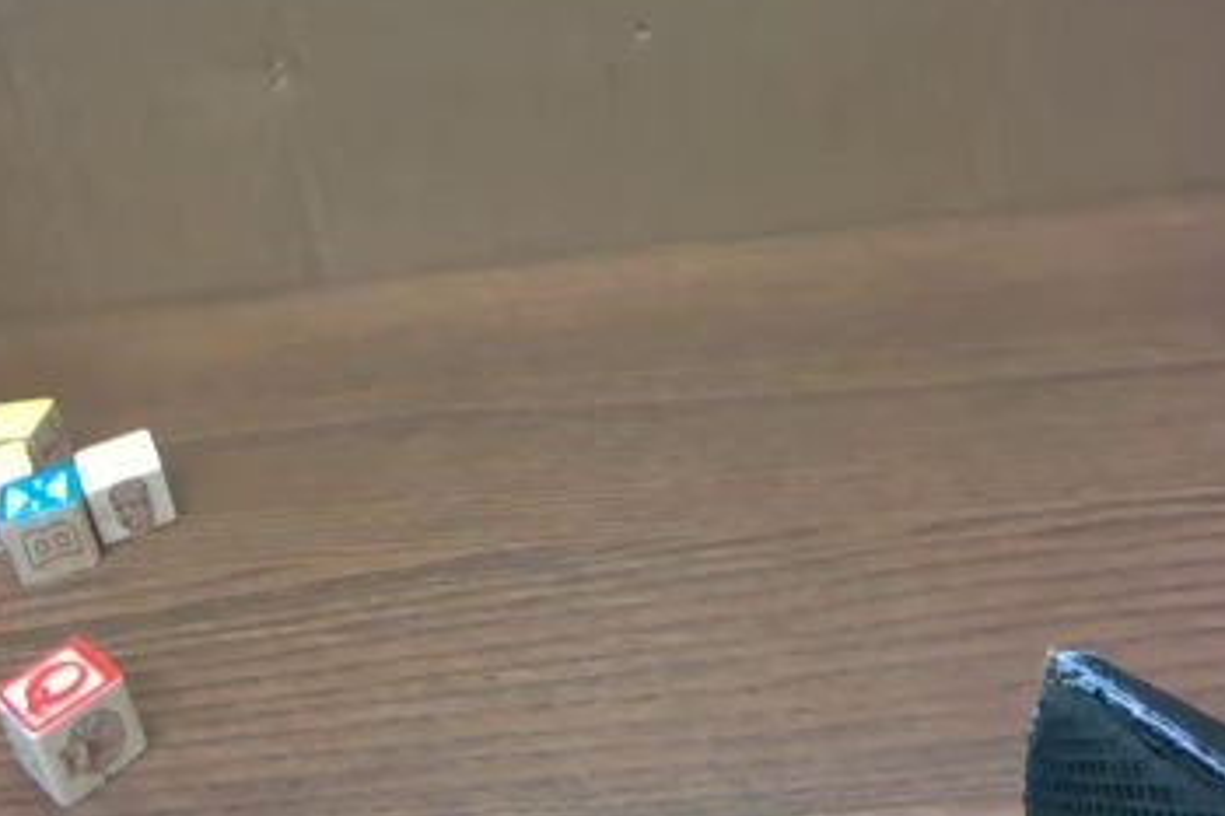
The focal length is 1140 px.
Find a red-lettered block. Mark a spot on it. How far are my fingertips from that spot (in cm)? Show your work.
Where the fingertips would meet: at (469, 712), depth ≈ 9.5 cm
Red-lettered block: at (68, 702), depth ≈ 33.3 cm
Forward = object depth - fingertip depth = 33.3 - 9.5 = 23.8 cm
Right of the fingertips ≈ -11.9 cm
Down from the fingertips ≈ 8.5 cm
Distance = √(forward² + right² + down²) = √(23.8² + (-11.9)² + 8.5²) = 27.9 cm
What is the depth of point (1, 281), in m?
0.677
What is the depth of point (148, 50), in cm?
60.9
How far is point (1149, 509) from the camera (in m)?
0.379
